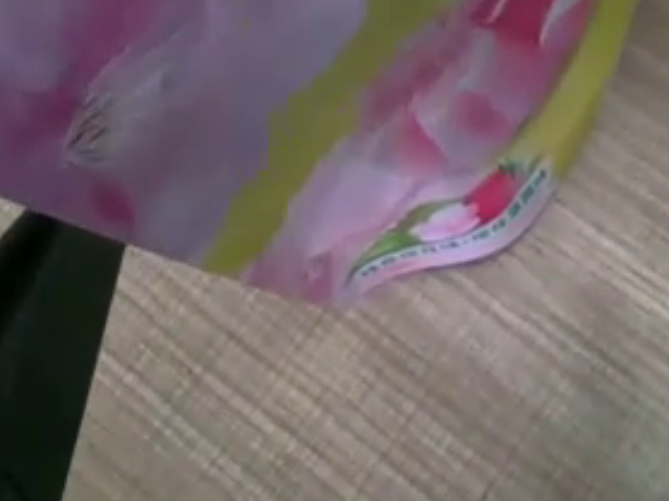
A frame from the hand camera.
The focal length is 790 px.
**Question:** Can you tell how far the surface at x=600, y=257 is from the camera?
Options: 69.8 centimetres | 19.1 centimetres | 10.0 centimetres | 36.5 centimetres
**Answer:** 19.1 centimetres

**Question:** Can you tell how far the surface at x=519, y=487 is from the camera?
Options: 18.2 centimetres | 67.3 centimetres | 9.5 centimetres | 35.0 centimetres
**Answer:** 18.2 centimetres

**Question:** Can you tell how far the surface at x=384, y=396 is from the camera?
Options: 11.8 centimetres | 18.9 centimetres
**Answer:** 18.9 centimetres

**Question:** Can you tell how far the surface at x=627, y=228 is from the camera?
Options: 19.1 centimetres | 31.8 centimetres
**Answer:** 19.1 centimetres

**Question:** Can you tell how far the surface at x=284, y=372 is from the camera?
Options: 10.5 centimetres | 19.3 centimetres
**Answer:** 19.3 centimetres

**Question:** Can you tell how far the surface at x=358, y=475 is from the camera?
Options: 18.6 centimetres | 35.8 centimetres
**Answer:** 18.6 centimetres

